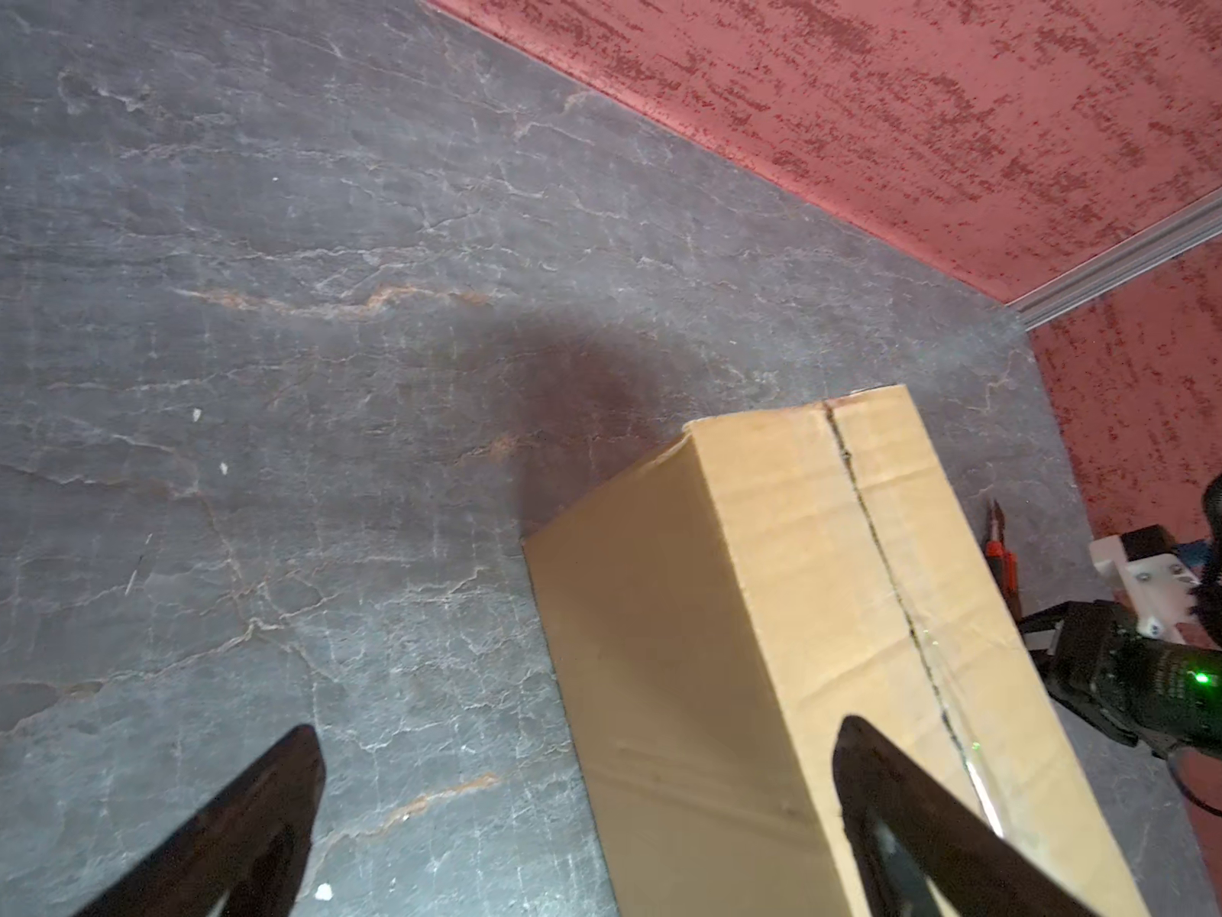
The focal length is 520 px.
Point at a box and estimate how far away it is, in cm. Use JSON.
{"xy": [764, 590], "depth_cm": 15.9}
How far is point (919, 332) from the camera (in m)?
0.585
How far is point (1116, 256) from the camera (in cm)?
65.8
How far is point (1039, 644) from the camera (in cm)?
41.5
